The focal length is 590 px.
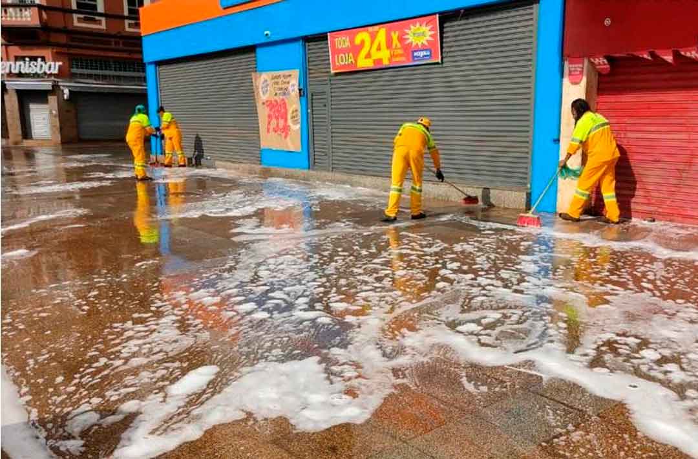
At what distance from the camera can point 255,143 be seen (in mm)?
15258

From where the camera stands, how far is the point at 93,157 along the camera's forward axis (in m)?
22.5

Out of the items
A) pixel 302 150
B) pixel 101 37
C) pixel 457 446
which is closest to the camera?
pixel 457 446

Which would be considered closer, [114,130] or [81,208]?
[81,208]

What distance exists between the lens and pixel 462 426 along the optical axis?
2961mm

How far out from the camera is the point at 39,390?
3.47 m

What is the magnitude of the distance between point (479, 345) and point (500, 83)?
642cm

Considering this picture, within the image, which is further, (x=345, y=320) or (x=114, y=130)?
(x=114, y=130)

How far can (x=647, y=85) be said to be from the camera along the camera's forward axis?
7750mm

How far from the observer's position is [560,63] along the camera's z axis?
8391 mm

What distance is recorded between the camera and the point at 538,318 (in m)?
4.41

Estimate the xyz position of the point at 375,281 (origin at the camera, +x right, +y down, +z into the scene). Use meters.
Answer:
(0.25, 0.48, 5.46)

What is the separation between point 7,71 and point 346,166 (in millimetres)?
24291

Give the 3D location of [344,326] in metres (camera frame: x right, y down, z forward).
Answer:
(-0.03, 0.72, 4.34)

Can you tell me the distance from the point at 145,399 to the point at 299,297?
192 centimetres

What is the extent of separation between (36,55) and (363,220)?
27.8 metres

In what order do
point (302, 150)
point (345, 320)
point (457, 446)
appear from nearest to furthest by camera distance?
point (457, 446) → point (345, 320) → point (302, 150)

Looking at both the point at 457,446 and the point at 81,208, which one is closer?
the point at 457,446

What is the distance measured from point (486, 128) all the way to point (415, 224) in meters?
2.56

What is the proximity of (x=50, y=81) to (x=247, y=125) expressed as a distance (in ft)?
63.1

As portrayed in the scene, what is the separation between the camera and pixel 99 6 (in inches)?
1227

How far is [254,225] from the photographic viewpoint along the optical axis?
8.41m

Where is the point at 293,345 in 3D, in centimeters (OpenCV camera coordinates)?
(-38, 79, 403)
